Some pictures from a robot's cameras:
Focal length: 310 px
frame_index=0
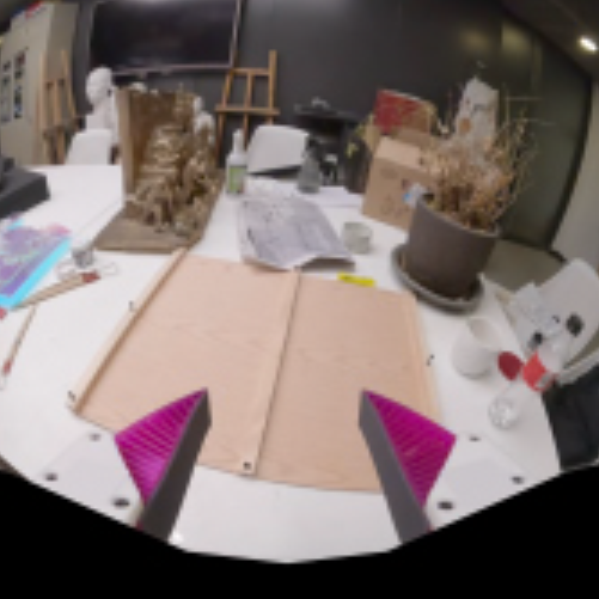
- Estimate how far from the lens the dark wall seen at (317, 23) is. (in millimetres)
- 1736 mm.
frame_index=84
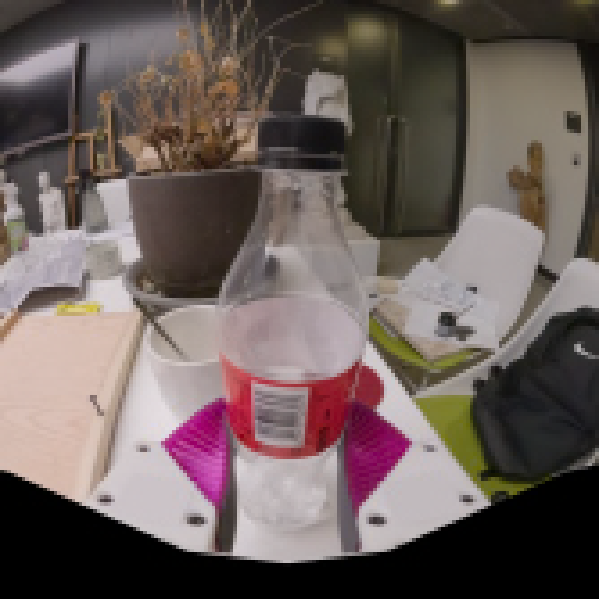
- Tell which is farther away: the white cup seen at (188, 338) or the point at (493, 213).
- The point at (493, 213).
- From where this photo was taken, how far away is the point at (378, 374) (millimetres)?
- 336 mm.
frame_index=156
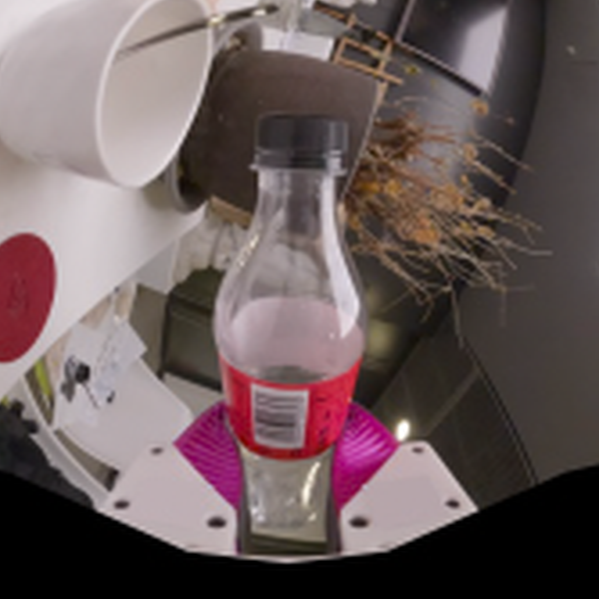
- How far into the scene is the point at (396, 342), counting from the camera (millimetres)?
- 3279 mm.
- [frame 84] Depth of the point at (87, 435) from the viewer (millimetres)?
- 212 mm.
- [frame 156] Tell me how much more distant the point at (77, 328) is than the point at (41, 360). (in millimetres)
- 141 mm.
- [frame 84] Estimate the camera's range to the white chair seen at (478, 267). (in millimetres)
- 1052 mm.
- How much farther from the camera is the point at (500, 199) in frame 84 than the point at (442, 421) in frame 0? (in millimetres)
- 2388 mm.
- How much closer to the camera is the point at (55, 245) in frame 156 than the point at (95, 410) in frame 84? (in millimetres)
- 84 mm.
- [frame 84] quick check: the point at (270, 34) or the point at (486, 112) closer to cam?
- The point at (270, 34).
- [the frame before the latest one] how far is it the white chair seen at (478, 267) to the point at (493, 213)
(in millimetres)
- 214 mm.
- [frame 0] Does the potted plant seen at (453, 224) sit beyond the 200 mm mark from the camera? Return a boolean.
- True
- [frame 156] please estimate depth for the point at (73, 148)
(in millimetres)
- 76 mm.
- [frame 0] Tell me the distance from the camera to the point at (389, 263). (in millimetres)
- 812 mm.
